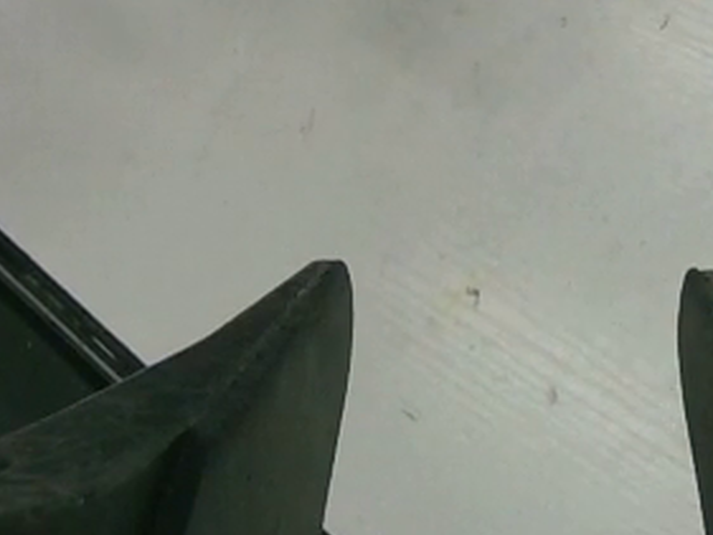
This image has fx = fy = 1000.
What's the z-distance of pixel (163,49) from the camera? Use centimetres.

I'd estimate 45.6 centimetres.

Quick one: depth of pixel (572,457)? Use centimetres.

Around 33.3 centimetres.

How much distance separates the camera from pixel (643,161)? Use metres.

Roughly 0.323 metres from the viewpoint.

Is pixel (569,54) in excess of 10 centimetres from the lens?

yep

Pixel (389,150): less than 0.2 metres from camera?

nope

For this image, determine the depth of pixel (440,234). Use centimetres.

36.8 centimetres, roughly.

